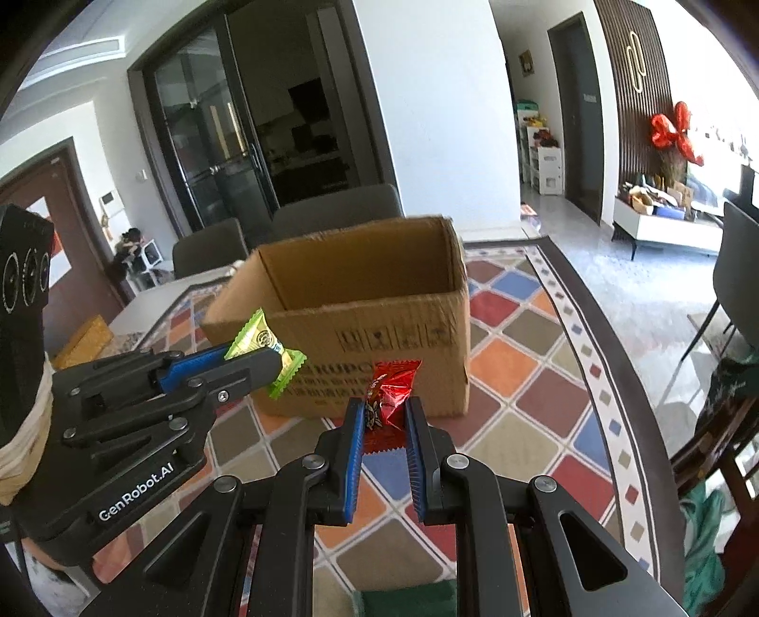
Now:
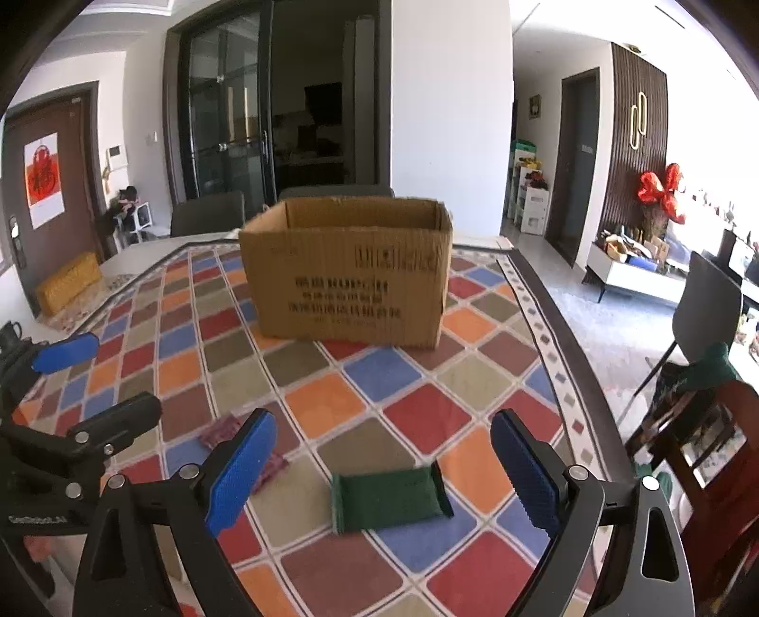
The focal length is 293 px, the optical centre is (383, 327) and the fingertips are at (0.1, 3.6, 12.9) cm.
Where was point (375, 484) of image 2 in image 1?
[397, 599]
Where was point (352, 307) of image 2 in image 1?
[354, 390]
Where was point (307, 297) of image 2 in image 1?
[298, 383]
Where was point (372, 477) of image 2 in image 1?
[395, 591]
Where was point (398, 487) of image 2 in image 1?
[422, 603]
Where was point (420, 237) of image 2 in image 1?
[420, 306]
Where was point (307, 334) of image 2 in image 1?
[312, 414]
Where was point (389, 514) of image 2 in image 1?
out of view
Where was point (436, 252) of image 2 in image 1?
[447, 322]
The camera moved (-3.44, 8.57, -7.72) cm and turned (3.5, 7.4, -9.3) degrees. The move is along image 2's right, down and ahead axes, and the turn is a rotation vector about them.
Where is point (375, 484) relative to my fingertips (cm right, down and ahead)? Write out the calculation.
In image 1: (397, 599)
Lens distortion: too large to triangulate
Depth ≈ 21.0 cm
Right of the camera ≈ -0.7 cm
Down from the camera ≈ 12.5 cm
Offset = (right, down, depth) - fingertips = (-0.7, 12.5, 21.0) - (0.1, 3.6, 12.9) = (-0.8, 8.9, 8.1) cm
Would closing now pinch that exact spot? no
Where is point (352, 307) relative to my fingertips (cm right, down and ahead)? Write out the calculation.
In image 1: (354, 390)
Lens distortion: small
Without the rotation = (354, 390) rotated by (-3.5, -7.4, 9.3) degrees = (303, 402)
Disparity in y = 402 - 307 = 95 px
Pixels from centre = 402 - 327 = 75 px
Depth = (focal length · move down - pixels from centre · move ahead) / disparity = (293 · 8.57 - 75 · (-7.72)) / 95 = (2511.01 - (-579)) / 95 = 3090.01 / 95 = 32.5 cm
Right of the camera = (x - centre x) · depth / focal length = (352 - 383) · 32.5 / 293 = -3.4 cm
Down from the camera = (y - centre y) · depth / focal length = (307 - 327) · 32.5 / 293 = -2.2 cm
Offset = (right, down, depth) - fingertips = (-3.4, -2.2, 32.5) - (0.1, 3.6, 12.9) = (-3.5, -5.8, 19.6) cm
Would closing now pinch that exact spot? no
